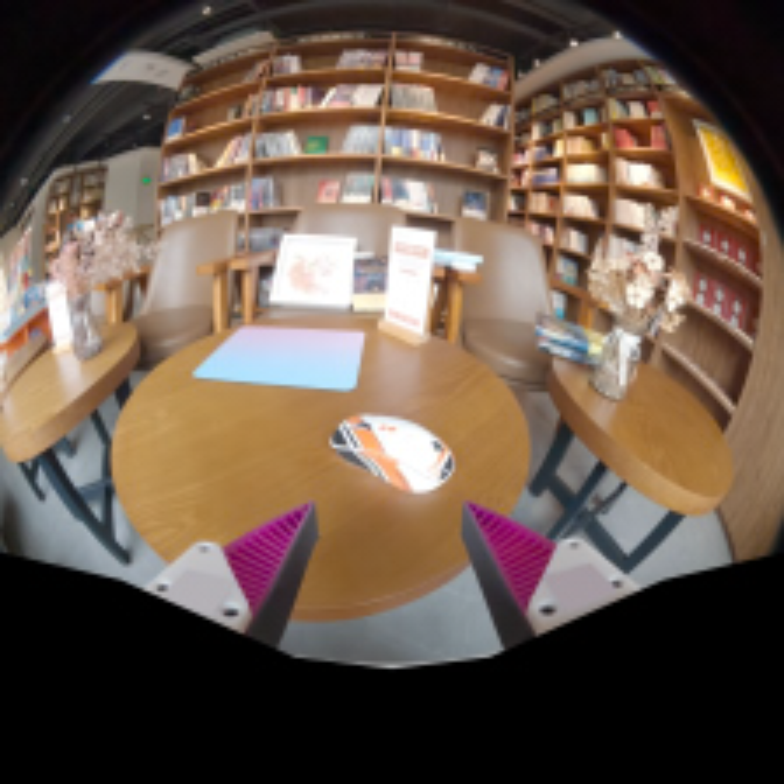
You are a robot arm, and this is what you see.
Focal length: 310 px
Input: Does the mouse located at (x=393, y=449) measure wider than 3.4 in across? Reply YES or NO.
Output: NO.
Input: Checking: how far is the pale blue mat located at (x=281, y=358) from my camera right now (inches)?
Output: The depth of the pale blue mat located at (x=281, y=358) is 18.5 in.
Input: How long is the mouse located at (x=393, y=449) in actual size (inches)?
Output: Along its longest axis, the mouse located at (x=393, y=449) measures 4.7 in.
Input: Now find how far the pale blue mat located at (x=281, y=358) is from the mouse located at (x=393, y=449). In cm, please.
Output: The mouse located at (x=393, y=449) and the pale blue mat located at (x=281, y=358) sit about 28.1 cm from each other.
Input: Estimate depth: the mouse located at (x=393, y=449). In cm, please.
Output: Along the camera's viewing axis, the mouse located at (x=393, y=449) is 28.0 cm out.
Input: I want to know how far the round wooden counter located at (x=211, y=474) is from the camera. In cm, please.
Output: The camera is separated from the round wooden counter located at (x=211, y=474) by 25.9 cm.
